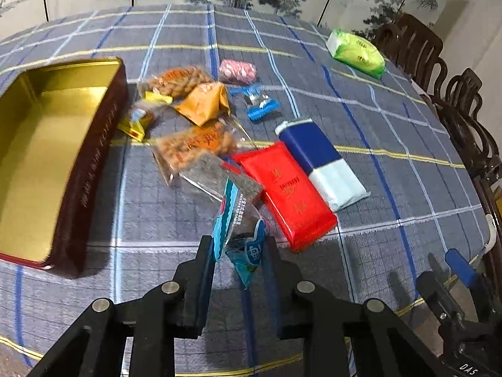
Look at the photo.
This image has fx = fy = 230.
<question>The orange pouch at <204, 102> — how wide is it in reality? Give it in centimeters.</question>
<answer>5.7</answer>
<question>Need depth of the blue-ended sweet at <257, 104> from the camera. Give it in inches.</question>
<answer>10.6</answer>
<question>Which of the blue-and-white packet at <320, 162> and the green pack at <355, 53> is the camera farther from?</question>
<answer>green pack</answer>
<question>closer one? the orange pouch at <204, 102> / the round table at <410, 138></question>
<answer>orange pouch</answer>
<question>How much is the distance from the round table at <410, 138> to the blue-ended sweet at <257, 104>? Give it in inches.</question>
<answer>12.4</answer>
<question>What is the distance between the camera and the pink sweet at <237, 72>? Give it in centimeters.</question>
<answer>28.5</answer>
